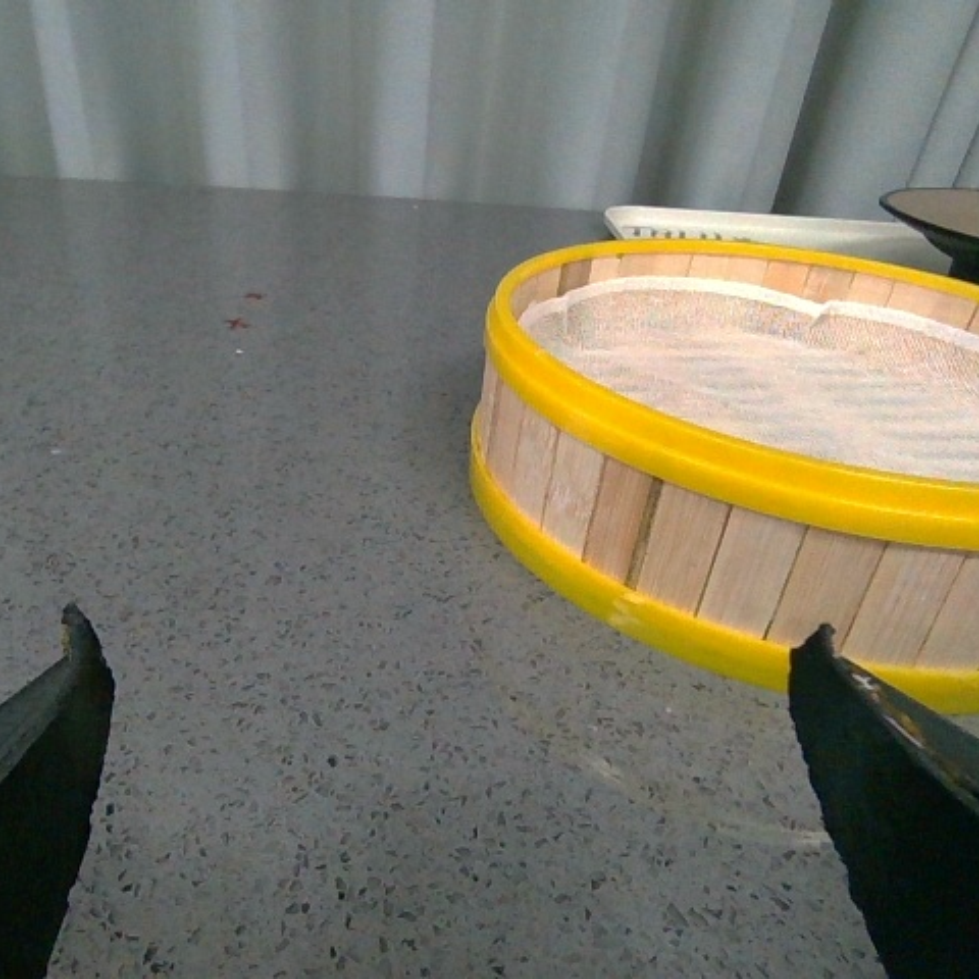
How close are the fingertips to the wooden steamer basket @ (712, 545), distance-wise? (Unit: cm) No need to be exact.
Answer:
13
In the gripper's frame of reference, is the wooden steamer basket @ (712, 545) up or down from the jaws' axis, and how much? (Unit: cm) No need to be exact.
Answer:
4 down
